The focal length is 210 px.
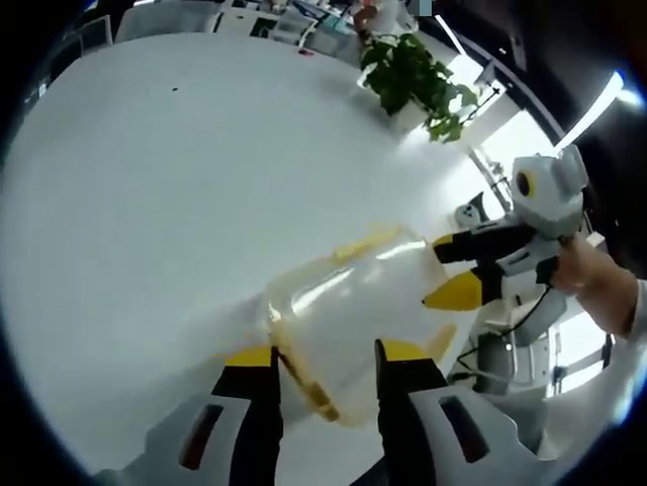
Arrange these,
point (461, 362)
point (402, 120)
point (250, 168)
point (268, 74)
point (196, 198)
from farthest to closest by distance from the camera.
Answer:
1. point (461, 362)
2. point (402, 120)
3. point (268, 74)
4. point (250, 168)
5. point (196, 198)

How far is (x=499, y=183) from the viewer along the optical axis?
7.745ft

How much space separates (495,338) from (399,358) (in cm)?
122.8

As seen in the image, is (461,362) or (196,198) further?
(461,362)

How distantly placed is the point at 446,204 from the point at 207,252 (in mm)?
535

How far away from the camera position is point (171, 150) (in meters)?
0.181

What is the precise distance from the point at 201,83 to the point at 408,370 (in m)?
0.465

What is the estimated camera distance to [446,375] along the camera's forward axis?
0.780 feet

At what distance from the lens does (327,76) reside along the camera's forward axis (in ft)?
1.787

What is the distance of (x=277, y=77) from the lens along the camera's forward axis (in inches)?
15.03

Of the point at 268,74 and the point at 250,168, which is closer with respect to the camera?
the point at 250,168

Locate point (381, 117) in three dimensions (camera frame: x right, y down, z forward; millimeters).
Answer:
(158, -377, 555)

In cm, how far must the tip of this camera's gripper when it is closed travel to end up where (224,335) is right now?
8.4

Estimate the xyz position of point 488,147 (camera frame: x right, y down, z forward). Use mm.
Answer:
(3625, -2174, 3505)

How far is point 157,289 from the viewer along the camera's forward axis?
0.128m

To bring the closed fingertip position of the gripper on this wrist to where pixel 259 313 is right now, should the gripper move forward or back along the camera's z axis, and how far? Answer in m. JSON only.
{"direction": "forward", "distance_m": 0.042}

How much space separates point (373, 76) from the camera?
1.656 ft

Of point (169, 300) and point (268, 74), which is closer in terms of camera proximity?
point (169, 300)

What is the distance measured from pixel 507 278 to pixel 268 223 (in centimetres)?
22.2

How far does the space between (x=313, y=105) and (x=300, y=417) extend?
19.52 inches

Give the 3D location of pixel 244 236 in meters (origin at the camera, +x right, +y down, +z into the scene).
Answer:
(-0.079, -0.006, 0.189)

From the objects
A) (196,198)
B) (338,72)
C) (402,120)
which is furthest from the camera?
(338,72)

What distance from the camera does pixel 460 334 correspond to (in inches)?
11.59

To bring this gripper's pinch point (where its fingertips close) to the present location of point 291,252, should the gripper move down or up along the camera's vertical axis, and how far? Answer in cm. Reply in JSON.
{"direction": "up", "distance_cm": 4.1}

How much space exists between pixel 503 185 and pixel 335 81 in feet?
10.881

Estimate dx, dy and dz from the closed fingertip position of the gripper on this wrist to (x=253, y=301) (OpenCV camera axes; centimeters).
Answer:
(-6.1, -0.2, 4.4)

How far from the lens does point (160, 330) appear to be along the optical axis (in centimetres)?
11.6
